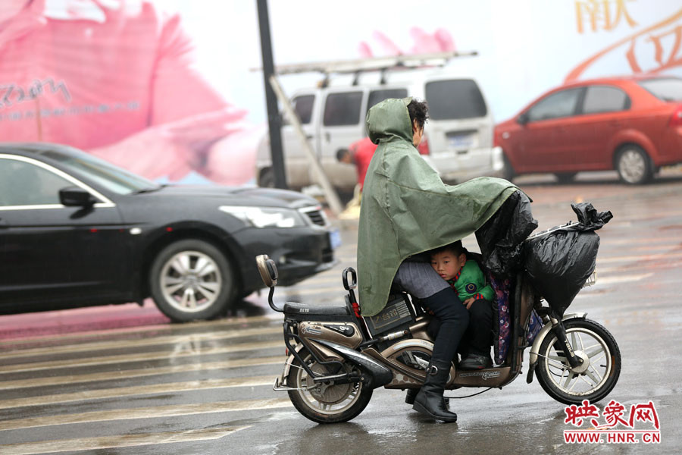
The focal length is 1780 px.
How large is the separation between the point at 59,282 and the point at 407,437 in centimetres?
749

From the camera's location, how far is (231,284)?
53.5 ft

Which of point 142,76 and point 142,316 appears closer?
point 142,316

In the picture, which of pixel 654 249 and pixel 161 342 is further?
pixel 654 249

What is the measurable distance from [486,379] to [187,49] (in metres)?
26.0

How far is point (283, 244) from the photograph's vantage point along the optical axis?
1641 centimetres

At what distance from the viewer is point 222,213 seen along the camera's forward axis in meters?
16.4

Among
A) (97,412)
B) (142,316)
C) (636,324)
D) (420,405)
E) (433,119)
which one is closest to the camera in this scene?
(420,405)

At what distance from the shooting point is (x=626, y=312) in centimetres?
1414

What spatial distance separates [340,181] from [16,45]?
23.0 ft

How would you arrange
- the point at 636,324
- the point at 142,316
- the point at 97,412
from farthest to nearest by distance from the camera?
the point at 142,316
the point at 636,324
the point at 97,412

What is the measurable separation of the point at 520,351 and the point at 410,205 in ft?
3.28

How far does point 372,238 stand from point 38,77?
25.6m

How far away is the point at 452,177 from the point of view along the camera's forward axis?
3131 centimetres

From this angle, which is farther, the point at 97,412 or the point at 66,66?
the point at 66,66

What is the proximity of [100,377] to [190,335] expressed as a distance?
7.45ft

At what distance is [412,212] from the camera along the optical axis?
930cm

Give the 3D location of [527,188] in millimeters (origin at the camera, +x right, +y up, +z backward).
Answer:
(3644, 761, -34666)

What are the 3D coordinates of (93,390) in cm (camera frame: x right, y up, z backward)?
(-172, -114, -1235)

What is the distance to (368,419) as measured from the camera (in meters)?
9.95

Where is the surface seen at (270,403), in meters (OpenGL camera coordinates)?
(-0.44, -1.08, -10.98)

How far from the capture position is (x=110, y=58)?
34.5 m

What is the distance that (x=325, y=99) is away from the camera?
32494mm
